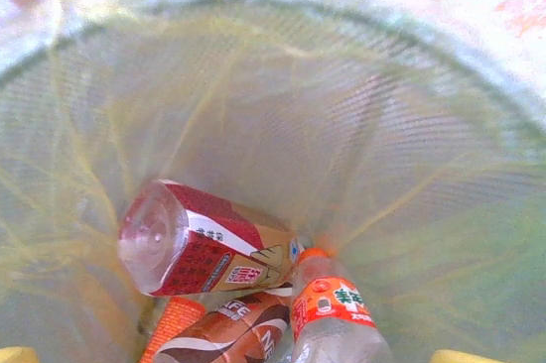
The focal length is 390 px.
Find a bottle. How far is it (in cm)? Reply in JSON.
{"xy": [187, 241], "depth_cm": 22.4}
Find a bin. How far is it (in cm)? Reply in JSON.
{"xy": [329, 114], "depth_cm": 19.3}
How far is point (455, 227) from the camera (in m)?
0.17
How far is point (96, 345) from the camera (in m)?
0.29
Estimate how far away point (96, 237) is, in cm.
25.2
